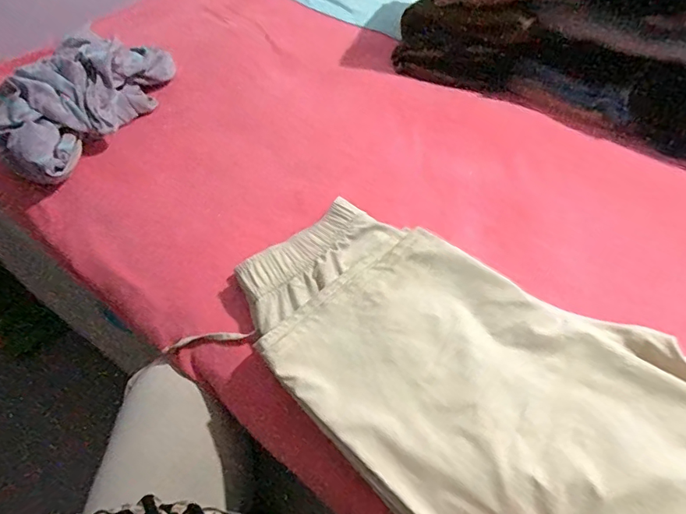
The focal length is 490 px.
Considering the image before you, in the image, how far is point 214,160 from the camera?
703 millimetres

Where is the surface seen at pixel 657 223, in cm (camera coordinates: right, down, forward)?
(38.9, -4.1, 64.9)

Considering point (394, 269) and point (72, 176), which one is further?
point (72, 176)

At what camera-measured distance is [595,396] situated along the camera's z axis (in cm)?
46.9

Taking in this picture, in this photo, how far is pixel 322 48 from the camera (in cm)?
97.2

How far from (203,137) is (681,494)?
2.252 feet

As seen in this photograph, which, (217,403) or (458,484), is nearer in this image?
(458,484)

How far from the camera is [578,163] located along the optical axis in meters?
0.741

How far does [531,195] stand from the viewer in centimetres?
70.5

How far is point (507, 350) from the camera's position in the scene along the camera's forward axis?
502mm

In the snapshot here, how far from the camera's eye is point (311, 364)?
1.579 feet

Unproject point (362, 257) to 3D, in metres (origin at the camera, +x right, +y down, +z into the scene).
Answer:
(0.022, 0.000, 0.568)

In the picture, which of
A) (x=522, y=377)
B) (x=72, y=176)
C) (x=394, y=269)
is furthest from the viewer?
(x=72, y=176)

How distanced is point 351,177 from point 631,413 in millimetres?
428

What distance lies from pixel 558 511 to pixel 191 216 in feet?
1.664

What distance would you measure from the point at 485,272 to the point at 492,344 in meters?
0.082

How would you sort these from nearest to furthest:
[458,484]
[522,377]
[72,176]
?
[458,484]
[522,377]
[72,176]

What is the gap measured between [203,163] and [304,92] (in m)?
0.252

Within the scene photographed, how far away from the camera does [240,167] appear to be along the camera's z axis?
69.5 centimetres

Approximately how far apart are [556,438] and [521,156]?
17.85 inches

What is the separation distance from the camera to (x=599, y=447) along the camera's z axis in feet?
1.434

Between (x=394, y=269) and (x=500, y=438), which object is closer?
(x=500, y=438)

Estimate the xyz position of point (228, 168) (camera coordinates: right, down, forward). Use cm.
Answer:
(-16.5, -12.8, 69.2)
